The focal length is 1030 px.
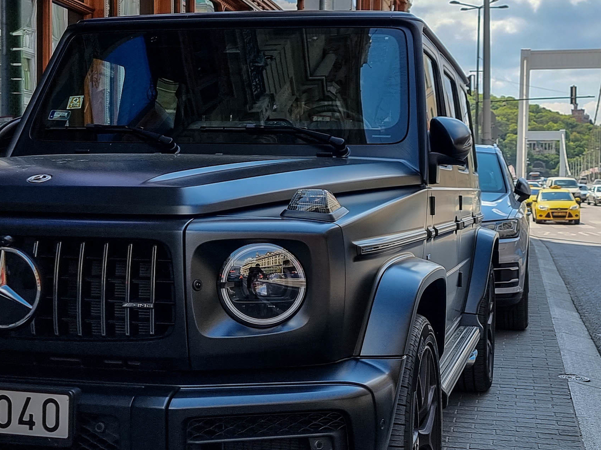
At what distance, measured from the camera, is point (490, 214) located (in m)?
8.28

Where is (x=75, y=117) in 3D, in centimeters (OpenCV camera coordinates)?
(-90, -43, 415)

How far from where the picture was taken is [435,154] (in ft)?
13.3

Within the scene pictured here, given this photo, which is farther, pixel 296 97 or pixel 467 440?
pixel 467 440

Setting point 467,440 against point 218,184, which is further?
point 467,440

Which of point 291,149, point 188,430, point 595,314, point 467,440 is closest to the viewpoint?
point 188,430

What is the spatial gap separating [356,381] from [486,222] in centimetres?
488

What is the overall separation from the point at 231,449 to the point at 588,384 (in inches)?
177

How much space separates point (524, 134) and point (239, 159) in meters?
77.4

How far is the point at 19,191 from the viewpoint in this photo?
9.59ft

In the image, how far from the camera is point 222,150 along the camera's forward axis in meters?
3.79

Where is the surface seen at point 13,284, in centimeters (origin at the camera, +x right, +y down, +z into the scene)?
(-78, 16, 286)

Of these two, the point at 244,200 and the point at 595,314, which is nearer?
the point at 244,200

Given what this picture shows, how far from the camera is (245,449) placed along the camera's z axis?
2.69 meters

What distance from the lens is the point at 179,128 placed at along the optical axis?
13.0 ft

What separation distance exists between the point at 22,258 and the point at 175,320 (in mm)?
475

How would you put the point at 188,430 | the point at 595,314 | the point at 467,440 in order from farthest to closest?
the point at 595,314
the point at 467,440
the point at 188,430

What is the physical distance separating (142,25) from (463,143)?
1.43m

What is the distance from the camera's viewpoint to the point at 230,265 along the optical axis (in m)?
2.77

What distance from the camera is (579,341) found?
8.65m

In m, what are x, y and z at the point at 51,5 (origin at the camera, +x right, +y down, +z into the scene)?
(-2.61, -2.32, 10.89)

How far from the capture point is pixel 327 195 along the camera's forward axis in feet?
9.54

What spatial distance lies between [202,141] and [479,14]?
4694cm
